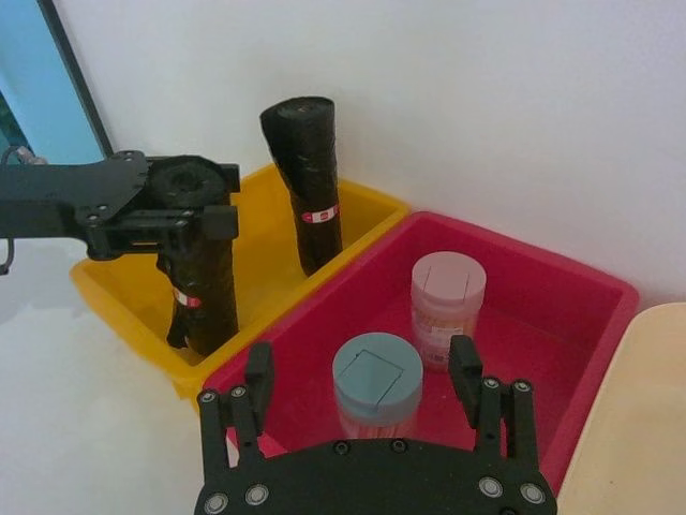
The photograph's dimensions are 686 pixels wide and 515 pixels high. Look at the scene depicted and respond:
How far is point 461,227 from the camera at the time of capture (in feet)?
1.110

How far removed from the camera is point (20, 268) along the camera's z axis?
447mm

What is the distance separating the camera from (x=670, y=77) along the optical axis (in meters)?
0.212

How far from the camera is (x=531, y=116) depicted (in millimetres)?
268

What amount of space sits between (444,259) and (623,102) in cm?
13.5

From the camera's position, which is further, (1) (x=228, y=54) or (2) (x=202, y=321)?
(1) (x=228, y=54)

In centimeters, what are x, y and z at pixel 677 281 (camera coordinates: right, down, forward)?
(20.6, 1.4, 25.5)

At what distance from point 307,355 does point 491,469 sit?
196 mm

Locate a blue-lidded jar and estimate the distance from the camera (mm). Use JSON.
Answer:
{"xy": [369, 382], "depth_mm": 216}

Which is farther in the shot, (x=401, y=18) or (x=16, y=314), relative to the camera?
(x=16, y=314)

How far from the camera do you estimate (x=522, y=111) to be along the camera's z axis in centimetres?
27.1

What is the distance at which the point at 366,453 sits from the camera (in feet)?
0.361

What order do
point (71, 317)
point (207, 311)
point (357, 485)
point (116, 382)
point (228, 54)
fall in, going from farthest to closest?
point (228, 54) → point (71, 317) → point (116, 382) → point (207, 311) → point (357, 485)

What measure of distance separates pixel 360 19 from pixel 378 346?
9.55 inches

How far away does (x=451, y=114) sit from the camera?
1.005 ft

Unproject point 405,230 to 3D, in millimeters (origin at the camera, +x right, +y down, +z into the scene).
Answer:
(54, -23, 345)

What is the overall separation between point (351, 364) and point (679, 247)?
0.204 metres

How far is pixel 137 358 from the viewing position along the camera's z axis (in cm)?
34.3
